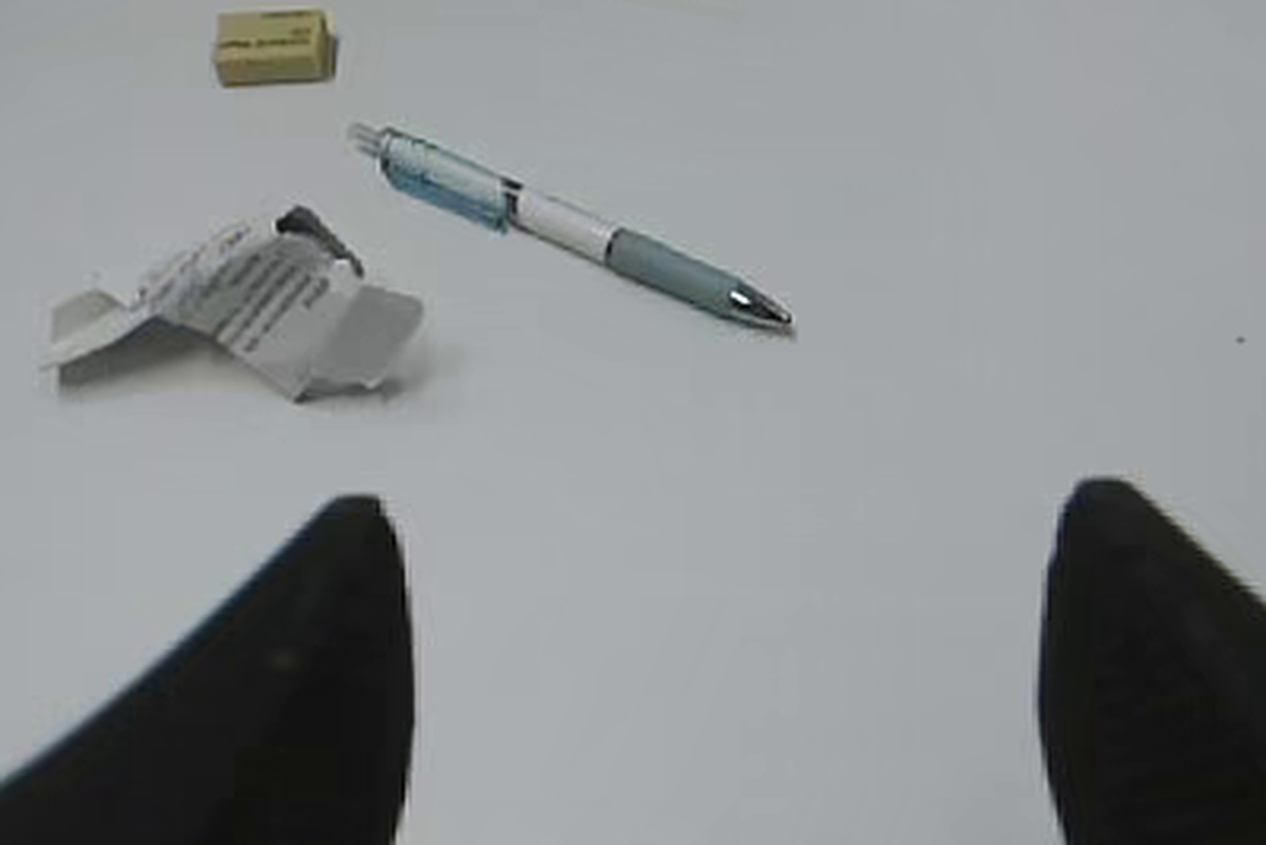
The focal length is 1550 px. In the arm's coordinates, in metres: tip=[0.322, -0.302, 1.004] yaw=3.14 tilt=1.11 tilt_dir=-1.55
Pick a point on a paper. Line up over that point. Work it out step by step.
Paper: pixel (235, 305)
Going straight down, the gripper lands: below the picture
Gap right in the picture: about -0.131 m
Gap up in the picture: about 0.190 m
Picture right, in the arm's axes = (cos(yaw), sin(yaw)) = (cos(3.14), sin(3.14)) = (-1.000, 0.002)
Picture up, in the arm's axes = (-sin(yaw), cos(yaw)) = (-0.002, -1.000)
Move = gap right * picture right + gap up * picture up = -0.131 * (-1.000, 0.002) + 0.190 * (-0.002, -1.000) = (0.131, -0.190) m
New position = tip + move = (0.322, -0.302) + (0.131, -0.190) = (0.453, -0.492) m
Length of the move = sqrt(0.131^2 + (-0.190)^2) = 0.231 m
Lined up before the move (within 0.02 m)? 0.231 >= 0.02, so no
